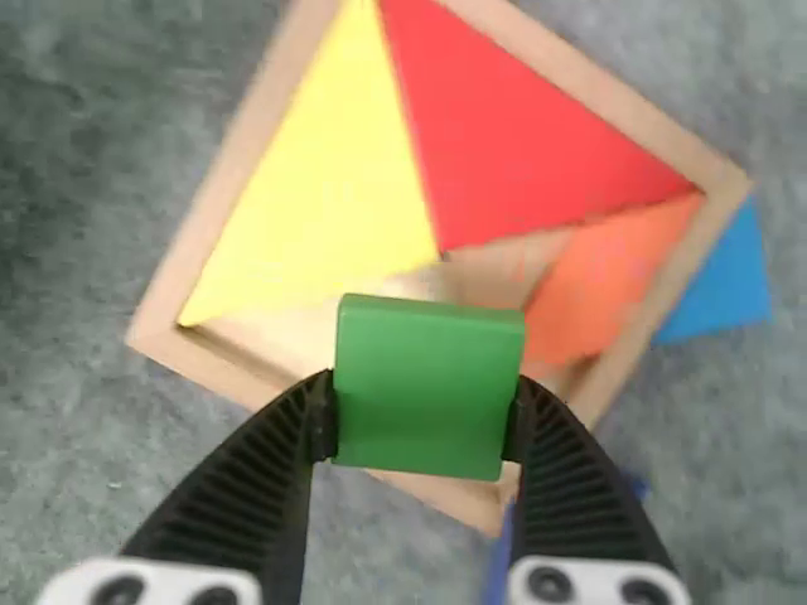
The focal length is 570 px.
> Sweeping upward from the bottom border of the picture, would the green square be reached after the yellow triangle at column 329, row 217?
no
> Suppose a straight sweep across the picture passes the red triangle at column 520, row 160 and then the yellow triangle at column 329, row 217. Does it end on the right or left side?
left
